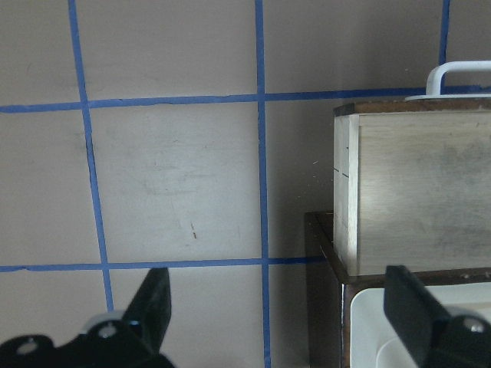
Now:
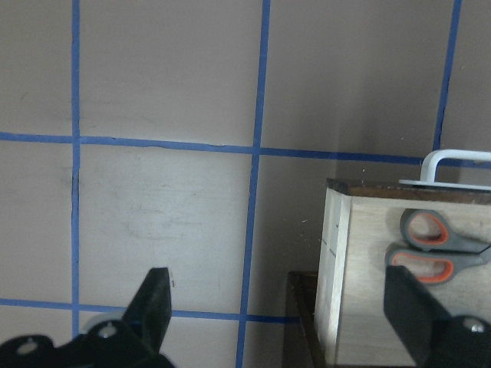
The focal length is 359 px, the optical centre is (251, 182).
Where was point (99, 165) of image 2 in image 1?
[110, 128]
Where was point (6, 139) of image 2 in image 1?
[18, 112]
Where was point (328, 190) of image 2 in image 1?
[336, 119]
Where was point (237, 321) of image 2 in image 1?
[260, 265]
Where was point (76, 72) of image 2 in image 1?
[77, 37]
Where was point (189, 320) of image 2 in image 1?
[213, 269]
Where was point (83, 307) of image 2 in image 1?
[112, 266]
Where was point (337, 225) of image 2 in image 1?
[347, 147]
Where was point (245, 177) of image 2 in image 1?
[253, 124]
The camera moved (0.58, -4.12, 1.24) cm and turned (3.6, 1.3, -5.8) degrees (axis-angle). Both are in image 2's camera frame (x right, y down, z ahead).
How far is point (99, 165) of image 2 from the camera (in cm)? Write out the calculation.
Same point in image 1: (110, 128)
Lens distortion: small
Without the rotation = (110, 128) rotated by (-3.6, -1.3, 5.8) degrees = (107, 136)
Disparity in y = 136 − 165 = -29 px
Pixels from centre = 136 − 182 = -46 px
Depth = (focal length × move down − pixels from centre × move ahead) / disparity = (359 × (-4.12) − (-46) × 1.24) / (-29) = (-1479.08 − (-57.04)) / (-29) = -1422.04 / (-29) = 49.0 cm
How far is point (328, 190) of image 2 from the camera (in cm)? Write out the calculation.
Same point in image 1: (336, 119)
Lens distortion: small
Without the rotation = (336, 119) rotated by (-3.6, -1.3, 5.8) degrees = (332, 151)
Disparity in y = 151 − 190 = -39 px
Pixels from centre = 151 − 182 = -31 px
Depth = (focal length × move down − pixels from centre × move ahead) / disparity = (359 × (-4.12) − (-31) × 1.24) / (-39) = (-1479.08 − (-38.44)) / (-39) = -1440.64 / (-39) = 36.9 cm
